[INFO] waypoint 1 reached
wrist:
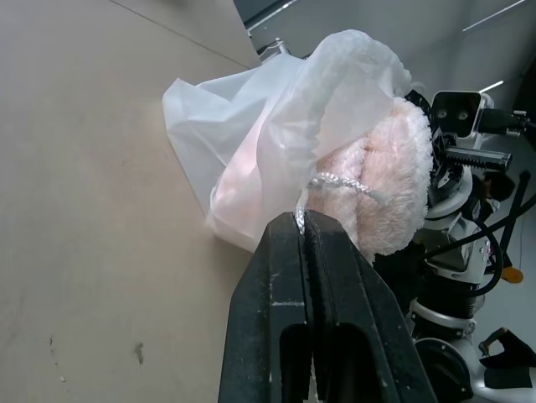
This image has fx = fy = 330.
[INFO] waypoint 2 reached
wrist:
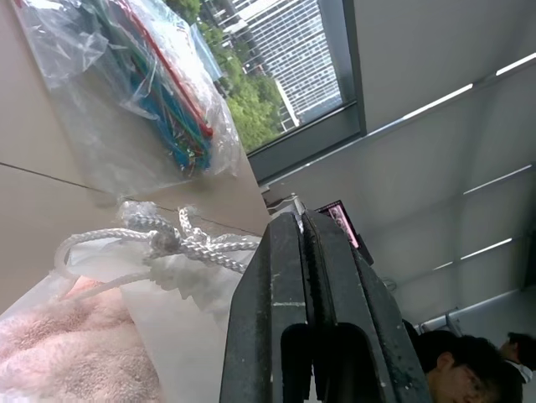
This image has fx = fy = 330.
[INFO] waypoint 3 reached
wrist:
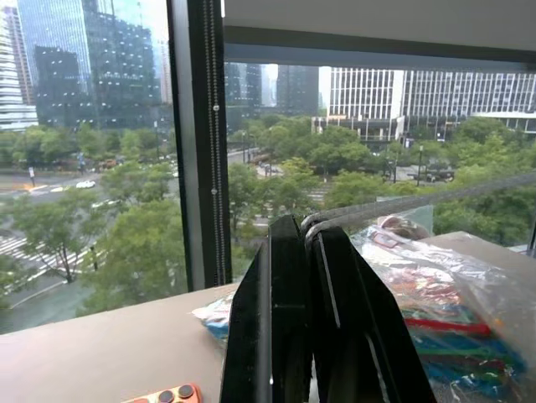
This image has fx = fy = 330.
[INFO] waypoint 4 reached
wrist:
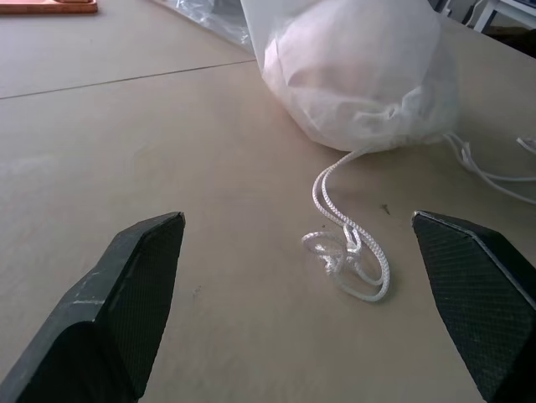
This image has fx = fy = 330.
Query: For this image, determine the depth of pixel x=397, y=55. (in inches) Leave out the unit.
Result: 7.9
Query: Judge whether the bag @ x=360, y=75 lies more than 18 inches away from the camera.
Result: no
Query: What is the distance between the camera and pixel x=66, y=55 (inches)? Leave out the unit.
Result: 10.2
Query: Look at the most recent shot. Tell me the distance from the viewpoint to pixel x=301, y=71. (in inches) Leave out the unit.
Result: 8.6
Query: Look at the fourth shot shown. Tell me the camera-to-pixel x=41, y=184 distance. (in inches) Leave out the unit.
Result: 6.9
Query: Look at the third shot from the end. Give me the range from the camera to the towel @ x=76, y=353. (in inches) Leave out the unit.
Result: 6.0
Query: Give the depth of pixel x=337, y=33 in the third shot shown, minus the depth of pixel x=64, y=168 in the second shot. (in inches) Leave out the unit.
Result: 20.9
